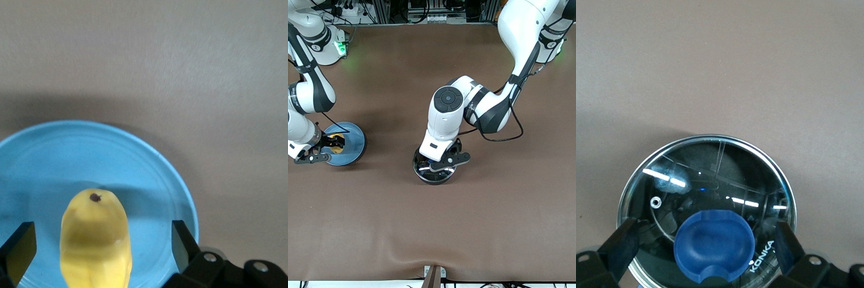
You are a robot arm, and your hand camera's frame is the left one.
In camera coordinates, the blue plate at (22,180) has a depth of 20 centimetres.
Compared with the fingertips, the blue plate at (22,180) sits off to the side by 7 centimetres left.
